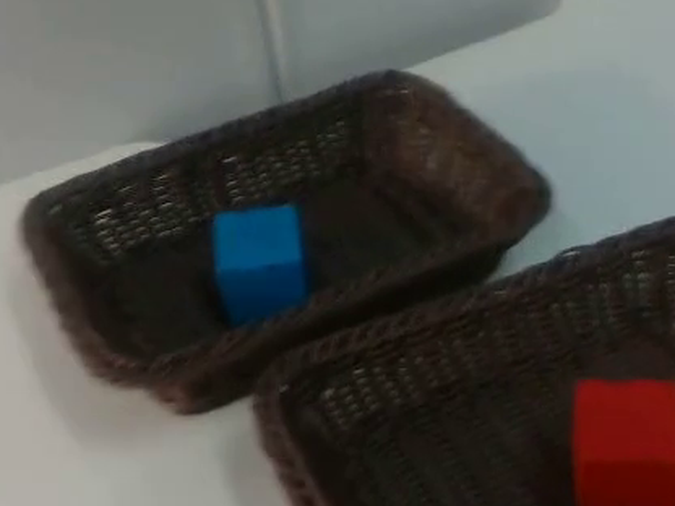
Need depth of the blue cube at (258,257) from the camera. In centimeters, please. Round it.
It's roughly 57cm from the lens.
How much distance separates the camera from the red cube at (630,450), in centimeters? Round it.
The camera is 45cm from the red cube at (630,450).
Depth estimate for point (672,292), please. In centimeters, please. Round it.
I'd estimate 57cm.
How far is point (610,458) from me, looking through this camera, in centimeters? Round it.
It's roughly 45cm from the lens.
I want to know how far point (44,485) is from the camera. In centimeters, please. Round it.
That's 54cm.
